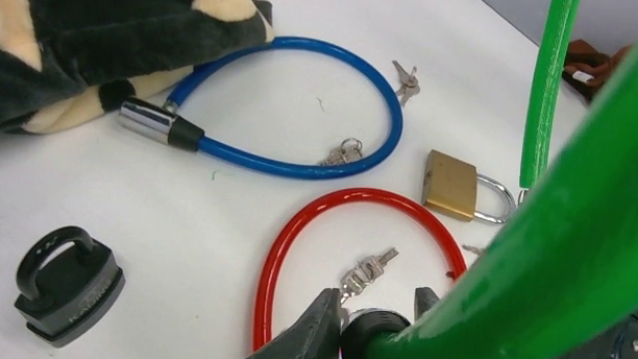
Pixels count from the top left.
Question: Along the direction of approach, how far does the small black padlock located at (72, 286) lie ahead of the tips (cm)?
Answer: I'd say 6 cm.

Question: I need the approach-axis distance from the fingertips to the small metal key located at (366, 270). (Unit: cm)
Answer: It's 14 cm.

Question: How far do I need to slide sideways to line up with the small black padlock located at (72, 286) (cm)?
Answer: My estimate is 17 cm left.

